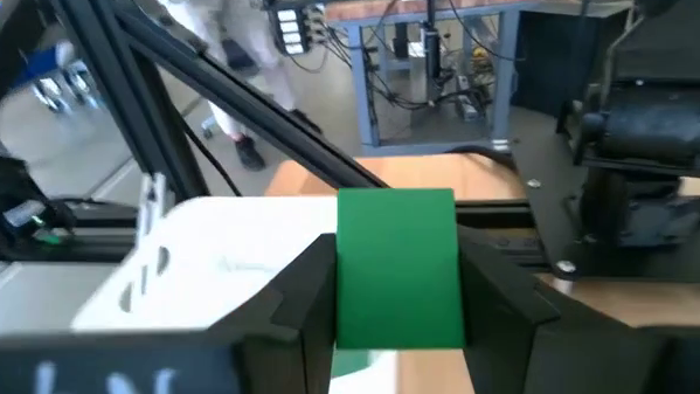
Between the point at 338,115 and the point at 466,132, which is further from where the shot was taken?
Answer: point at 338,115
Tell me the distance from the viewpoint to the point at 484,275. (in centimeters) Just the number.
Answer: 7.8
how far away is the point at 303,311 from the camera in this shot
(in centimeters) Just the number.
Answer: 6.6
